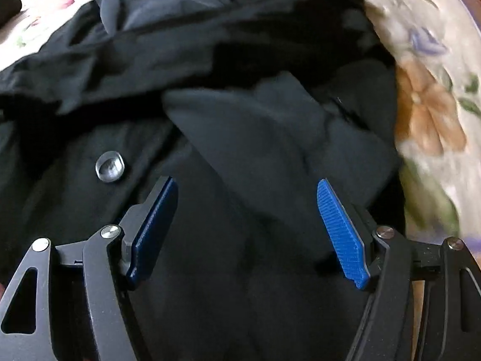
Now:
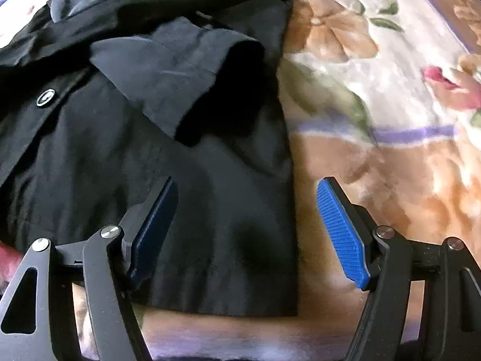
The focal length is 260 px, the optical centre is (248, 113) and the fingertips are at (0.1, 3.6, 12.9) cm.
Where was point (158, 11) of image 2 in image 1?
[259, 59]
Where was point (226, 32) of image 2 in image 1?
[371, 140]
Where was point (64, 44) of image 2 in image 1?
[138, 84]
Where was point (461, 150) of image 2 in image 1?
out of view
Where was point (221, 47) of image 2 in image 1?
[372, 168]
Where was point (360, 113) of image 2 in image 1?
[454, 225]
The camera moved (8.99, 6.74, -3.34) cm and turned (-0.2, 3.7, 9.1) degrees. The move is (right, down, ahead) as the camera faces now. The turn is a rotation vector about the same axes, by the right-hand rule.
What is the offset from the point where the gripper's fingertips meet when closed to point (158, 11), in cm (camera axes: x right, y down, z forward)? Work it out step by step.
In image 1: (259, 59)
Lens distortion: too large to triangulate
Depth ~ 26.5 cm
Right of the camera ~ -10.2 cm
Down from the camera ~ -11.5 cm
From the fingertips = (right, down, depth) - fingertips = (-10.2, -11.5, 26.5) - (0.1, 3.6, 12.9) = (-10.3, -15.1, 13.6) cm
Between the fingers? no
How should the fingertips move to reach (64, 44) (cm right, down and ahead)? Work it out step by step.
In image 1: (138, 84)
Lens distortion: too large to triangulate
Depth ~ 22.5 cm
Right of the camera ~ -20.2 cm
Down from the camera ~ -7.6 cm
From the fingertips = (right, down, depth) - fingertips = (-20.2, -7.6, 22.5) - (0.1, 3.6, 12.9) = (-20.3, -11.2, 9.6) cm
Between the fingers? no
